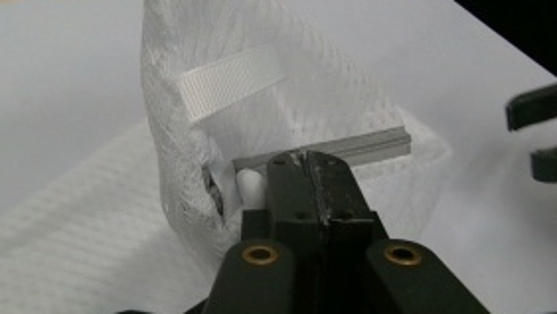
Please identify which of pixel (0, 305) and pixel (374, 34) is nearest the camera.
Answer: pixel (0, 305)
Depth of pixel (117, 145) from the viewer? Report lengths in centimetres. A rough figure will do. Digits only.
Answer: 23
Quick one: depth of pixel (18, 291)? Report lengths in centimetres. A rough figure will do. Digits only.
Answer: 18
I'd like the distance from the camera to pixel (91, 18). Report lengths in centimetres. A rough figure will do. Digits only.
Answer: 29
Depth to pixel (409, 42), please. Report lengths in centimetres. A rough figure will do. Digits only.
Answer: 39
